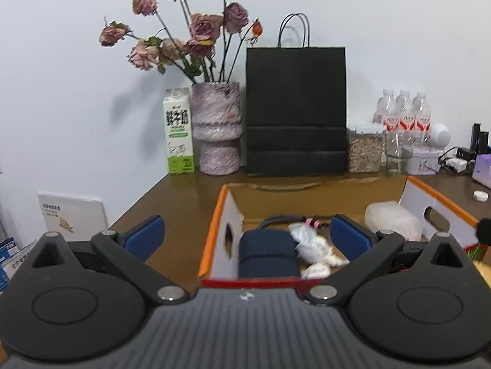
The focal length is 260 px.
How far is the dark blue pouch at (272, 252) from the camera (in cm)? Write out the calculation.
Actual span ≈ 7.2 cm
Opposite edges: (238, 253), (298, 252)
Span in the image = √((298 - 238)² + (253 - 252)²) = 60 px
Depth = focal length × actual span / span in the image = 260 × 7.2 / 60 = 31.2 cm
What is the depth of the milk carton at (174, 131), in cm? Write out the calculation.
Actual span ≈ 7.4 cm
Opposite edges: (164, 132), (191, 130)
Span in the image = √((191 - 164)² + (132 - 130)²) = 27 px
Depth = focal length × actual span / span in the image = 260 × 7.4 / 27 = 71.3 cm
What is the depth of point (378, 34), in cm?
66.4
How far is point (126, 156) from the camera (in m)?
0.829
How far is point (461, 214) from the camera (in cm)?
25.7
